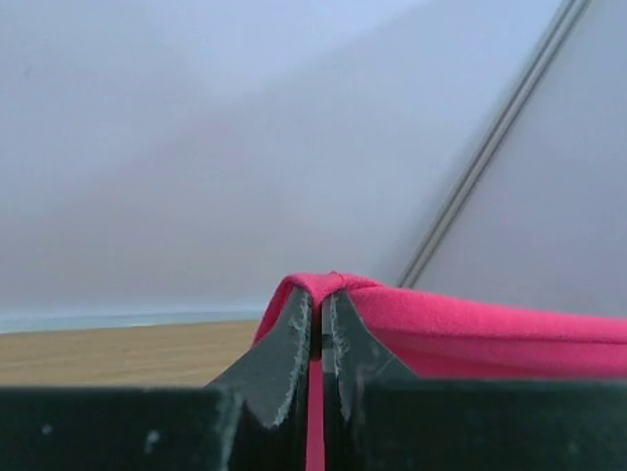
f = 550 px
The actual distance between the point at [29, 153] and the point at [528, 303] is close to 85.3 centimeters.
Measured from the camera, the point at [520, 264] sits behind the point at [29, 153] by 33.2 centimeters.
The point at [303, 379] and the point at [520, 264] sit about 102.3 centimeters from each other.
